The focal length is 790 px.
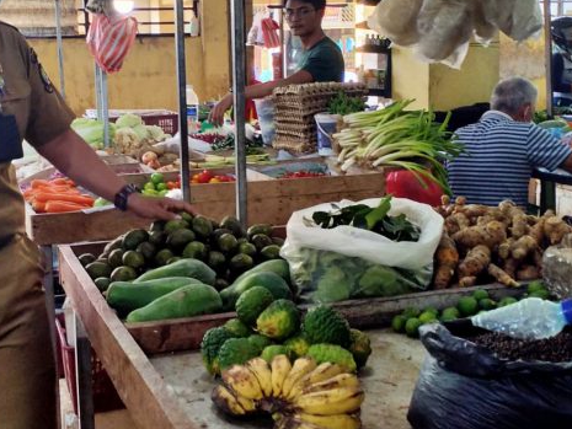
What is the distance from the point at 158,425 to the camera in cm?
164

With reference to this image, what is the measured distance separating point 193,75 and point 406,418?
10.6 metres

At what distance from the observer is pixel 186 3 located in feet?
38.7

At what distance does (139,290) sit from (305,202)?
6.48 ft

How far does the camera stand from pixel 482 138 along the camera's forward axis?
15.1ft

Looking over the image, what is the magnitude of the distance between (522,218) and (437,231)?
1.64 feet

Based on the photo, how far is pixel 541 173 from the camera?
551cm

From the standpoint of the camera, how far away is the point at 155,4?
39.5 ft

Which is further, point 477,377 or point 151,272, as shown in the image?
point 151,272

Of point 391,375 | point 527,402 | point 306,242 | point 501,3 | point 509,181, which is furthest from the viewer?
point 509,181

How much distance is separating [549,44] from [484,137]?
3343 millimetres

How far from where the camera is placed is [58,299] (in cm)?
425

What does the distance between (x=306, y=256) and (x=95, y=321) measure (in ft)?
2.15

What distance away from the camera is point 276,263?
2483 millimetres

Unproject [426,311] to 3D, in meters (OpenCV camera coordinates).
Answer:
(0.38, 0.26, 2.24)

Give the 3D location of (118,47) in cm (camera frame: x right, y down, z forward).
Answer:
(-124, -124, 573)

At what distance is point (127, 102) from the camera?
38.2ft

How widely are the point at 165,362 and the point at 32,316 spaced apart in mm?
542

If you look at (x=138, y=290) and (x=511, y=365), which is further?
(x=138, y=290)

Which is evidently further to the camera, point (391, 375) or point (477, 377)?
point (391, 375)

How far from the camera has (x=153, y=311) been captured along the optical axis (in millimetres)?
2174

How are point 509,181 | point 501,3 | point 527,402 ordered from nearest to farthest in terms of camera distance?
point 527,402, point 501,3, point 509,181

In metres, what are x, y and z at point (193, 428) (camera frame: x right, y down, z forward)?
(-0.17, 0.40, 1.51)
